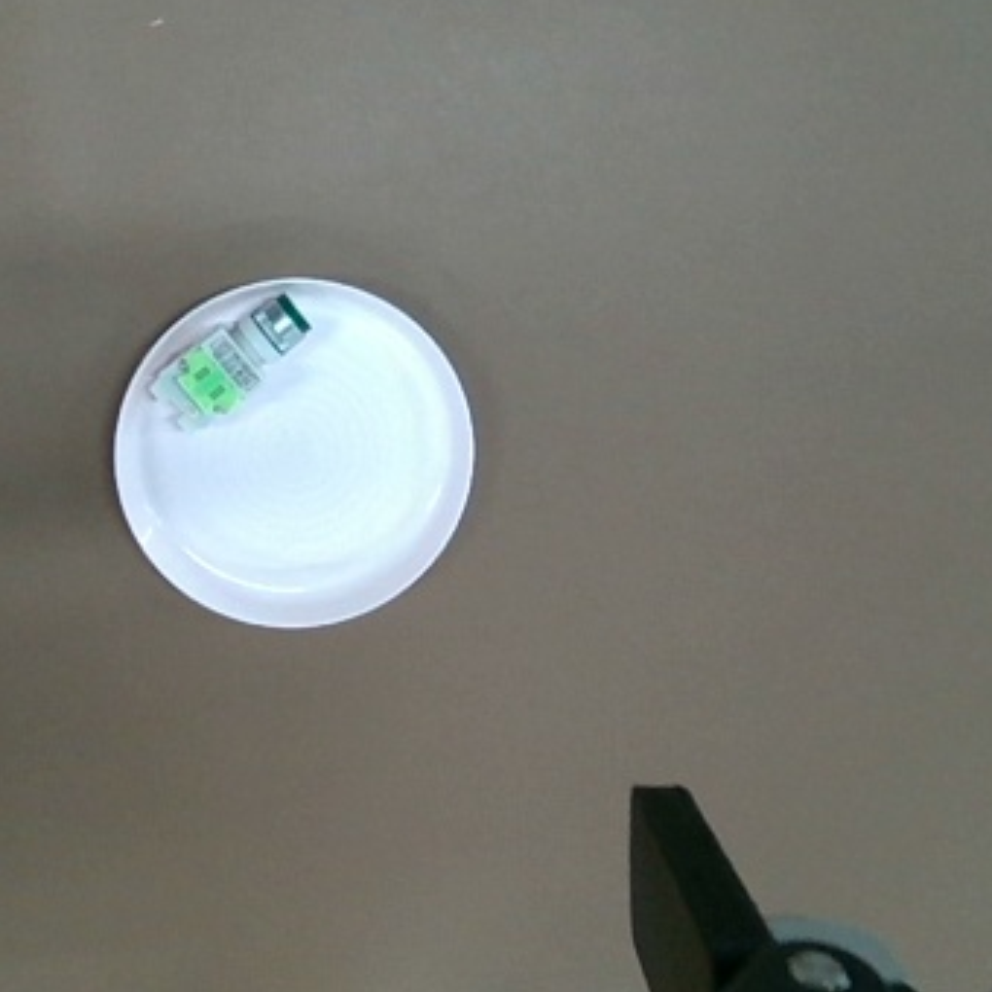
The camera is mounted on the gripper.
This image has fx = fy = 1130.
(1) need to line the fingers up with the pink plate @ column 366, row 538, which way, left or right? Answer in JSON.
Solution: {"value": "right"}
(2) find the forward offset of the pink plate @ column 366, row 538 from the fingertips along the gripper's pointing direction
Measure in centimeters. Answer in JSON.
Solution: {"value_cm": 43.7}
